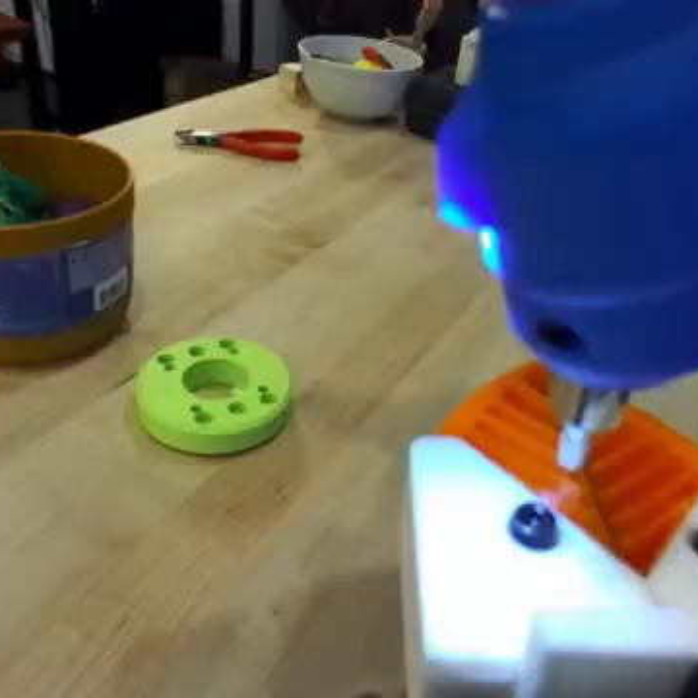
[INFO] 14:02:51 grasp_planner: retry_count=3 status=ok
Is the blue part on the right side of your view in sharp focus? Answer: No, the blue part looks soft and blurry.
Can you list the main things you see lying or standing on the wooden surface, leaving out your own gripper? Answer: Green disc, red-handled pliers, brown tub, white bowl
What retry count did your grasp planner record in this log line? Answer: The grasp planner recorded a retry count of 3.
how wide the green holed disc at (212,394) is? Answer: Best guess: 8.7 cm.
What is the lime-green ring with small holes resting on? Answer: A wooden tabletop
